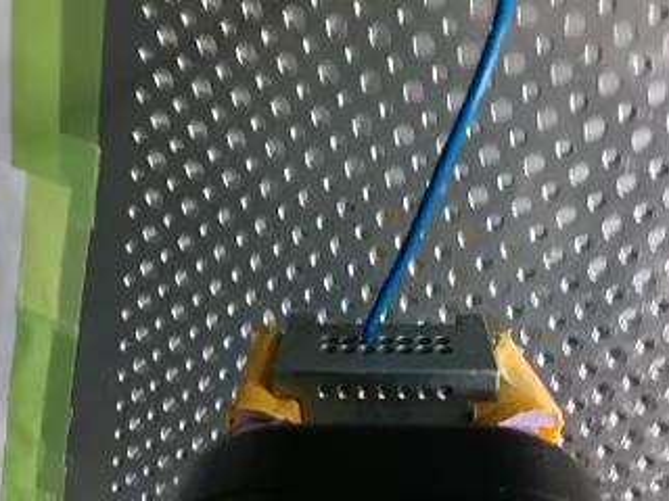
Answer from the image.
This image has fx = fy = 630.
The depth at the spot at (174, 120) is 32 cm.
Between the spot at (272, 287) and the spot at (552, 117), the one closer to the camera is the spot at (552, 117).
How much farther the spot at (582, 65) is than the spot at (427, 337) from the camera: 13 cm.
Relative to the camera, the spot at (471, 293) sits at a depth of 30 cm.
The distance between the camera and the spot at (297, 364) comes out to 12 cm.
